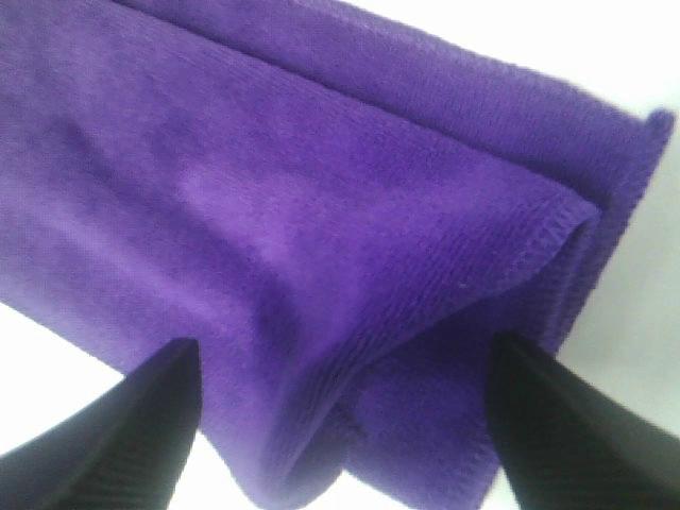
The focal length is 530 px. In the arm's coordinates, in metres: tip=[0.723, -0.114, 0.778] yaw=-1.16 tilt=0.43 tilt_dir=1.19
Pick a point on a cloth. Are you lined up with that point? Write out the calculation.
Cloth: pixel (326, 193)
Where the gripper would land: (341, 374)
Gap right in the image ≈ -0.009 m
Gap up in the image ≈ 0.041 m
Image right, in the arm's axes = (cos(yaw), sin(yaw)) = (cos(-1.16), sin(-1.16)) = (0.399, -0.917)
Image up, in the arm's axes = (-sin(yaw), cos(yaw)) = (0.917, 0.399)
Move = gap right * image right + gap up * image up = -0.009 * (0.399, -0.917) + 0.041 * (0.917, 0.399) = (0.034, 0.025) m
New position = tip + move = (0.723, -0.114) + (0.034, 0.025) = (0.757, -0.089) m
Length of the move = sqrt(0.034^2 + 0.025^2) = 0.042 m
Lined up (within 0.02 m)? 0.042 >= 0.02, so no
